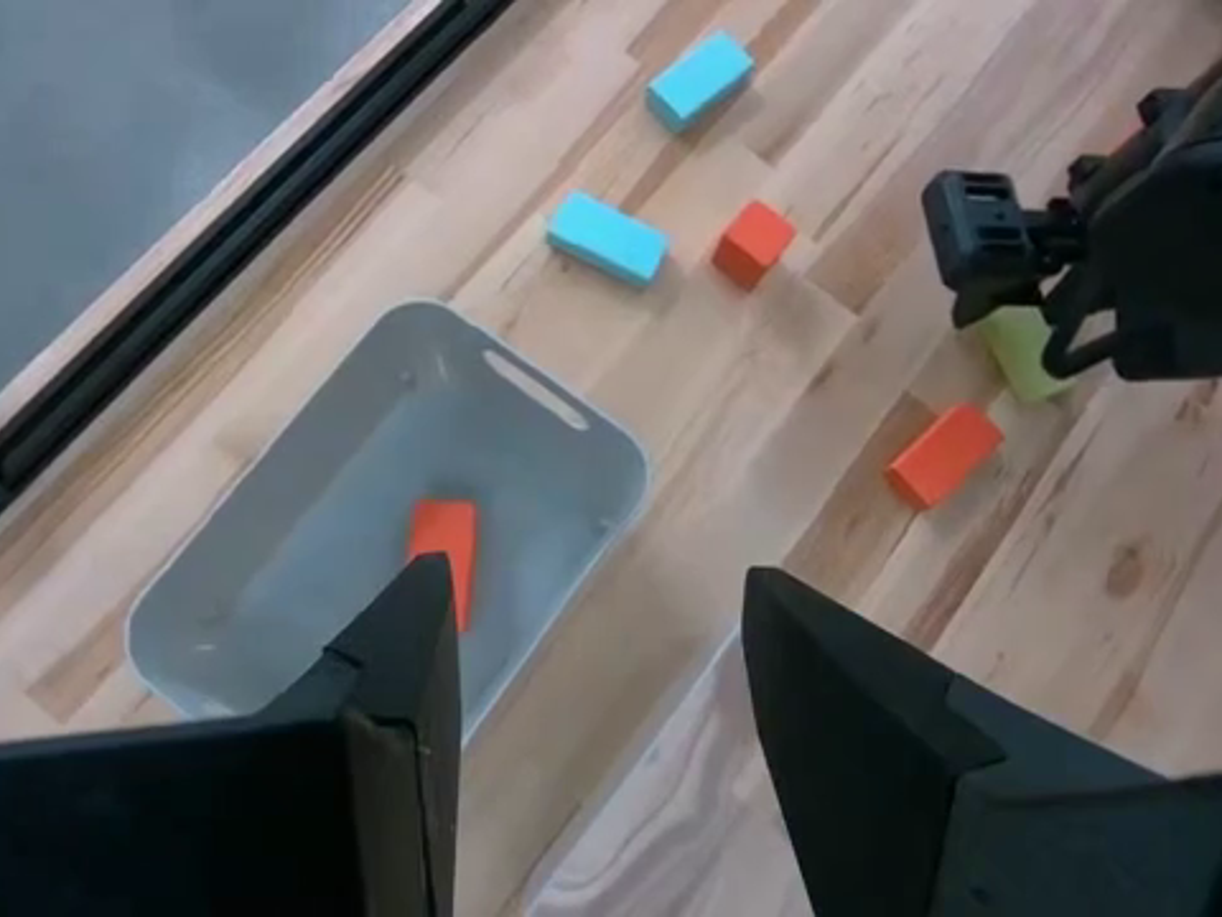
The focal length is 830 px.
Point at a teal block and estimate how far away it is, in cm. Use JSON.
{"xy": [711, 72], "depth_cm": 47.0}
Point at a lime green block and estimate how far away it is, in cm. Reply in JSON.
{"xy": [1017, 332], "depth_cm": 45.0}
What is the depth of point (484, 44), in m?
0.480
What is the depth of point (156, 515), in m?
0.406
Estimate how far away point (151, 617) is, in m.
0.331
